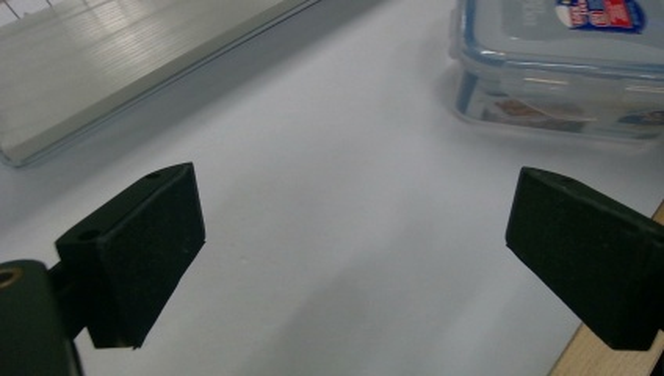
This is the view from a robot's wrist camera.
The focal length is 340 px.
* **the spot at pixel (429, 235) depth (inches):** 6.4
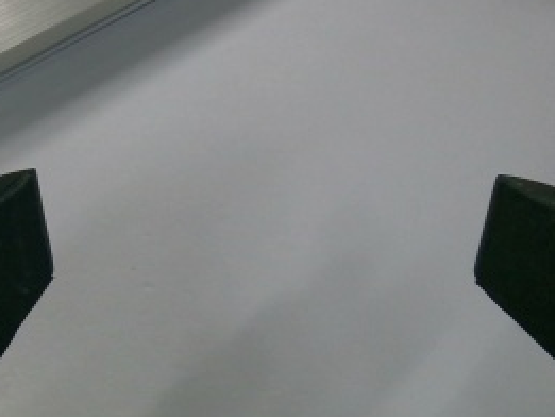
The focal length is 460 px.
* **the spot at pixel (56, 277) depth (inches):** 6.4
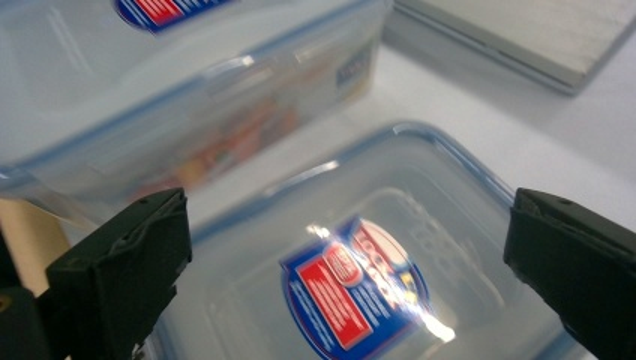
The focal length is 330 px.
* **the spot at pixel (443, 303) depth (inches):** 5.5
